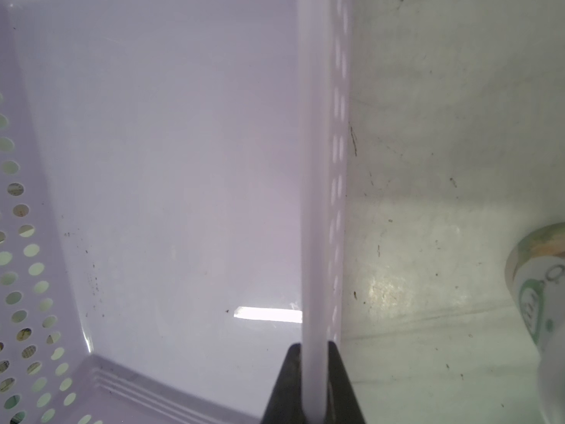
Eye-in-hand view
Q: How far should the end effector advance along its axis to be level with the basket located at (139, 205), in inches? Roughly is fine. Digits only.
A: 4
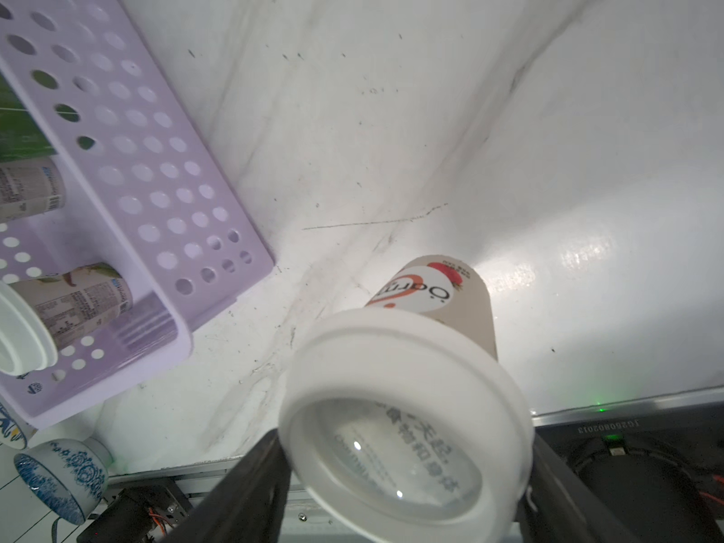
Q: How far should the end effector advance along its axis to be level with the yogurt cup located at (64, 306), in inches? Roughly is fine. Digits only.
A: 5
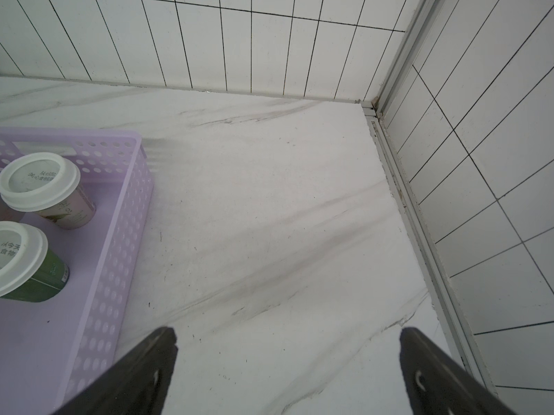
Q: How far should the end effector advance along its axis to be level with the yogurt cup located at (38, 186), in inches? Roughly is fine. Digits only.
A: 7
